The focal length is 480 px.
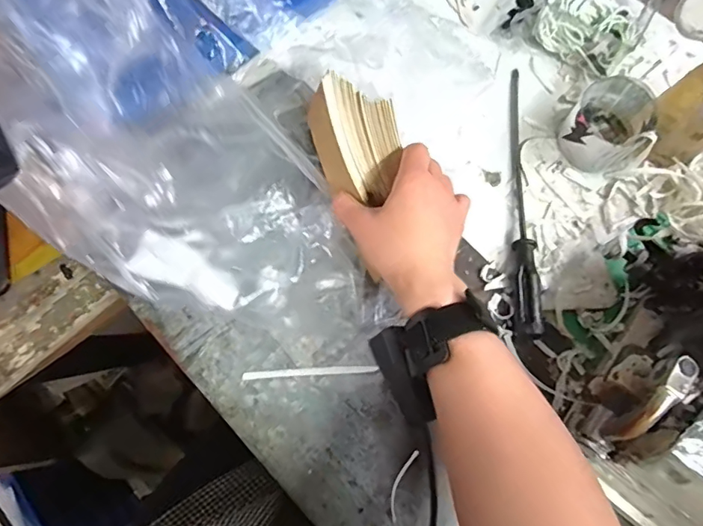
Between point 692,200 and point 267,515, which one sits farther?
point 692,200

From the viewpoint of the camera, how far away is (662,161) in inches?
17.79

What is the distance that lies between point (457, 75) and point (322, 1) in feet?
0.441

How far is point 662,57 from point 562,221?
8.95 inches

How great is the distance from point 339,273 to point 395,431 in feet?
0.443

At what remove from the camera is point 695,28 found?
25.6 centimetres

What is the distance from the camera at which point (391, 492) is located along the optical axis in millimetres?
367

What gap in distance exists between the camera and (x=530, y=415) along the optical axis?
9.79 inches

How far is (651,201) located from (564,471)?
328 mm

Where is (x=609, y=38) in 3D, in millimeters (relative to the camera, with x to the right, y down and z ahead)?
(250, -217, 464)

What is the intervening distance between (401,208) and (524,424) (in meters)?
0.160

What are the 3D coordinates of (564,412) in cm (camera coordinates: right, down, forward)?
(17.3, 12.1, 39.0)

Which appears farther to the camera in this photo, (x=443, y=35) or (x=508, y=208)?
(x=508, y=208)

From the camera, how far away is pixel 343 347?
397mm

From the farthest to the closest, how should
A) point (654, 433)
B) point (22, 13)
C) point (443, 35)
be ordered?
point (443, 35) > point (654, 433) > point (22, 13)

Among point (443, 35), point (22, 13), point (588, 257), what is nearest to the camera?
point (22, 13)

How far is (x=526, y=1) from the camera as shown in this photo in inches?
20.44

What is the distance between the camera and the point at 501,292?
41.8cm

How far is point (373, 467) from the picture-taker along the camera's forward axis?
14.70 inches

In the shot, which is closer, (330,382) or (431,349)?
(431,349)

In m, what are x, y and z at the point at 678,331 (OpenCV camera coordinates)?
(0.276, 0.058, 0.404)

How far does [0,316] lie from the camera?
0.447 metres

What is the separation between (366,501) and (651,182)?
1.272 feet
